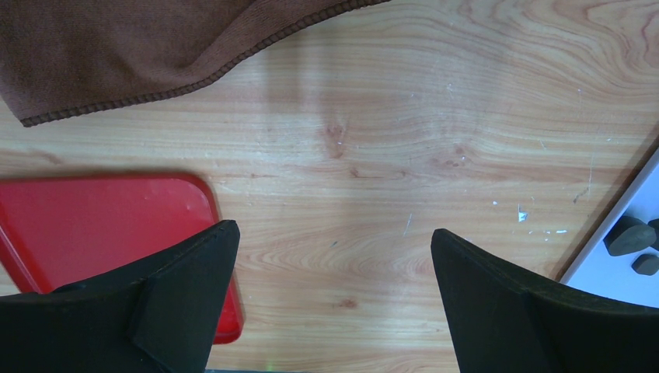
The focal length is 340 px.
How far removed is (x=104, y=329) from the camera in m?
0.064

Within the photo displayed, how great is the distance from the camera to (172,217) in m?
0.271

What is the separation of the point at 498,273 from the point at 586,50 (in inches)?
7.87

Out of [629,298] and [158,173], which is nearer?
[158,173]

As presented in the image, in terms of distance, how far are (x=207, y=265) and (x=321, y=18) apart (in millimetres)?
141

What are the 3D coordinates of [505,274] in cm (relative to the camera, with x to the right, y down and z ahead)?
(4.6, 2.3, 9.0)

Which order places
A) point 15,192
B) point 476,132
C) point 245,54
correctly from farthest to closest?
point 15,192 → point 476,132 → point 245,54

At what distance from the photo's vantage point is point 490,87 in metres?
0.222

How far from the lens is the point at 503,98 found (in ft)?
0.741

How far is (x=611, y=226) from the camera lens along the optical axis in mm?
262

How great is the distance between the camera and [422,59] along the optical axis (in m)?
0.214

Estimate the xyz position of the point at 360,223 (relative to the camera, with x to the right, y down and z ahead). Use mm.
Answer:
(20, 28, 277)

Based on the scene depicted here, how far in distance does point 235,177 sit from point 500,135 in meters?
0.197

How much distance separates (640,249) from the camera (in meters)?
0.267

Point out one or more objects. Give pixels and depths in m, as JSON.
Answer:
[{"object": "brown cloth", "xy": [116, 47], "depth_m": 0.204}, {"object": "flat red lid", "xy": [101, 233], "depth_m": 0.280}]

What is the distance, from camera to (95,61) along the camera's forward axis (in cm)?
20.2

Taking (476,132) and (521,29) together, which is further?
(476,132)

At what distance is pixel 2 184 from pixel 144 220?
0.344 ft
